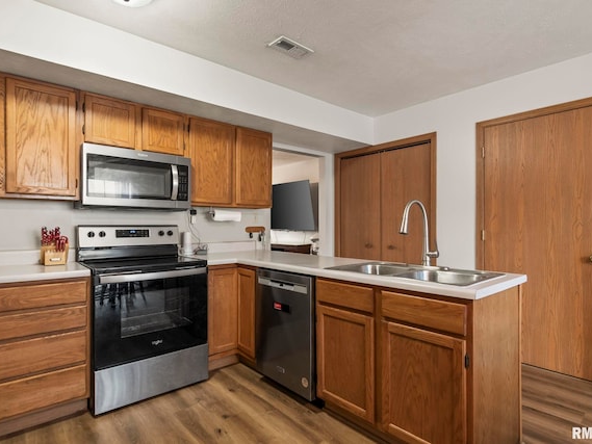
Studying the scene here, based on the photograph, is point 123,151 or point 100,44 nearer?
point 100,44

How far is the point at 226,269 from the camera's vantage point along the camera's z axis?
278cm

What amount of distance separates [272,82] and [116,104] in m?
1.28

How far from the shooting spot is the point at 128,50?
2.25 metres

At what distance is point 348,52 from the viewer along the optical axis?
252cm

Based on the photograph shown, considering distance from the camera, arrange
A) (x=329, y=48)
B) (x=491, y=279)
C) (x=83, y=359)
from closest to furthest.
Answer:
1. (x=491, y=279)
2. (x=83, y=359)
3. (x=329, y=48)

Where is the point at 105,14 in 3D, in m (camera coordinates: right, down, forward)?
(-1.13, -1.23, 2.02)

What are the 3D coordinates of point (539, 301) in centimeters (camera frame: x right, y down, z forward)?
(197, 64, 284)

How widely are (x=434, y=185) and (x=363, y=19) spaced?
1.90 meters

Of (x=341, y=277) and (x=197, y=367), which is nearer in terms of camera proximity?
(x=341, y=277)

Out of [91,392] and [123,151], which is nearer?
[91,392]

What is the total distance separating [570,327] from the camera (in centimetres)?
269

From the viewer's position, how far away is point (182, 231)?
125 inches

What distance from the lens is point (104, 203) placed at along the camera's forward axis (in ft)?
7.95

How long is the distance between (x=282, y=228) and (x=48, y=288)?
180 inches

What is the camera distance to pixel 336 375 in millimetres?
2054

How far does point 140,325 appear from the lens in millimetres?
2269

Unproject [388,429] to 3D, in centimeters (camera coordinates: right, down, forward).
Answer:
(47, 106, 177)

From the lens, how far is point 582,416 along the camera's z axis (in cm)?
213

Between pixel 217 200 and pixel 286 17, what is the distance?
1.61 meters

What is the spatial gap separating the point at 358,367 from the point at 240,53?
226 cm

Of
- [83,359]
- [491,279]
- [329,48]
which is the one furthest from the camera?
[329,48]

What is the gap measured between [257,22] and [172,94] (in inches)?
31.3
